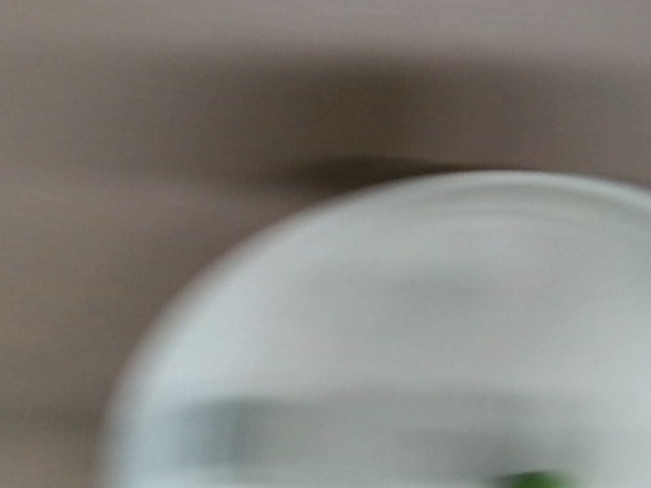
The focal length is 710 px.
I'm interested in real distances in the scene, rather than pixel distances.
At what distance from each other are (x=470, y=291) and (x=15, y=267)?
0.12 meters

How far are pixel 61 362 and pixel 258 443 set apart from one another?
0.06 meters

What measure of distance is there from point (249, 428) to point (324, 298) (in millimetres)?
45

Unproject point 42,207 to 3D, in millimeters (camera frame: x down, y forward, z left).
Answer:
(-9, 193, 74)

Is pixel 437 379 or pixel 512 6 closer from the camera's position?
pixel 512 6

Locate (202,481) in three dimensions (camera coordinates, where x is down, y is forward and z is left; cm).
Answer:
(6.7, 19.9, 3.4)

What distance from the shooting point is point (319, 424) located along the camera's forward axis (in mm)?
197

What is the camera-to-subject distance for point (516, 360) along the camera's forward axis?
18.6 cm

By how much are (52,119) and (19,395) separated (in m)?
0.08

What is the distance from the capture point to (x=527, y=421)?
192mm

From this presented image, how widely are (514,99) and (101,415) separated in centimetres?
14.6

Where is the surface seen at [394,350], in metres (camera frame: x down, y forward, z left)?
(0.029, 0.189, -0.019)

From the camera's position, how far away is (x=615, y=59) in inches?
6.56

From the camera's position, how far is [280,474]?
7.99 inches

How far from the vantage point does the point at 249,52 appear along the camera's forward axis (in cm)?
17.6

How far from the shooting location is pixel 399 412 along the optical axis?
0.638 feet

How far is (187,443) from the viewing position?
19.3 centimetres

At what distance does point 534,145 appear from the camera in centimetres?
17.5

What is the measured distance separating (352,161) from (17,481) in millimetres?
144

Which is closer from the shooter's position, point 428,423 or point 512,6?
point 512,6
